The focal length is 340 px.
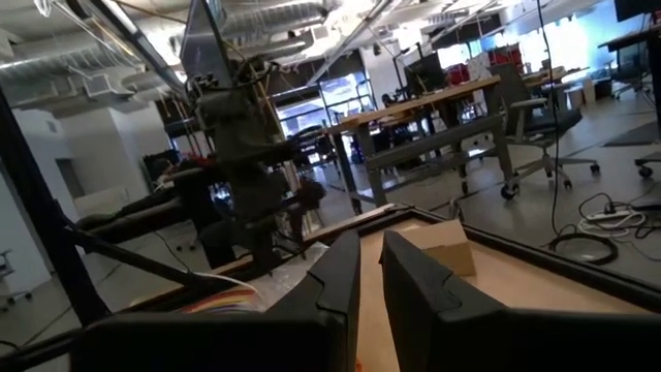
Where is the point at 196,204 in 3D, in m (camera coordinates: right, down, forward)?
(-0.451, 0.054, 1.102)

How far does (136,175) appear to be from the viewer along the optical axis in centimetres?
520.7

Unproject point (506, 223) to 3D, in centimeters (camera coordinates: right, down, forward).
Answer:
(127.9, 26.5, 246.8)

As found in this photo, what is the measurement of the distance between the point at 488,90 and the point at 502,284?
114.16 inches

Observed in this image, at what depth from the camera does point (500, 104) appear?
295.6 cm

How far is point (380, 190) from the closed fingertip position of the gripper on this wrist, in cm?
247.5

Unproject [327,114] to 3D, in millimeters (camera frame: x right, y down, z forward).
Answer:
(-93, -1199, 5477)

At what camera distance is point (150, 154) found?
5.27 m

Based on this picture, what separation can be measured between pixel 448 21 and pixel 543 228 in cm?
455.6

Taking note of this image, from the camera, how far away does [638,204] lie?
2.14 metres

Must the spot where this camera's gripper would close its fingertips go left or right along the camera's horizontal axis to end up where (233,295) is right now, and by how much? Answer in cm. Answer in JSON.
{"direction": "left", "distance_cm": 20.8}

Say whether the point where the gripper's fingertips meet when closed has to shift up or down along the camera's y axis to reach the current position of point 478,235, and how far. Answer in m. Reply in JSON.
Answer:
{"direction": "down", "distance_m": 0.064}

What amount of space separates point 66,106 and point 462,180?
18.692ft

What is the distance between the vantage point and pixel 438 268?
0.07 meters

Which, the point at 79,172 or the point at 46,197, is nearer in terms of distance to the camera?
the point at 46,197

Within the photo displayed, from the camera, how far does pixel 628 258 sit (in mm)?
1645

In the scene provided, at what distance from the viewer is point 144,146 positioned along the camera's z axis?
5263 millimetres

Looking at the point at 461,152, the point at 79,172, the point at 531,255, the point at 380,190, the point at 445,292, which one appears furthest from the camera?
the point at 79,172

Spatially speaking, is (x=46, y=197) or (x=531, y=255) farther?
(x=46, y=197)

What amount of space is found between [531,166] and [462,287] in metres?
3.58

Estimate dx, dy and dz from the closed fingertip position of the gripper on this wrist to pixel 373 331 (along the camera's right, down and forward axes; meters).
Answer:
(0.040, 0.164, 0.317)

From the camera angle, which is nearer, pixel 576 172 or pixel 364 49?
pixel 576 172

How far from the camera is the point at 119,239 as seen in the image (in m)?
1.00

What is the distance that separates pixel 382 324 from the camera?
17.02 inches

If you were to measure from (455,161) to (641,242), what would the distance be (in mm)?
1428

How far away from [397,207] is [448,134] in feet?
6.54

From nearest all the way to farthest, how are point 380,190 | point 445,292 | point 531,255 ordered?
point 445,292 < point 531,255 < point 380,190
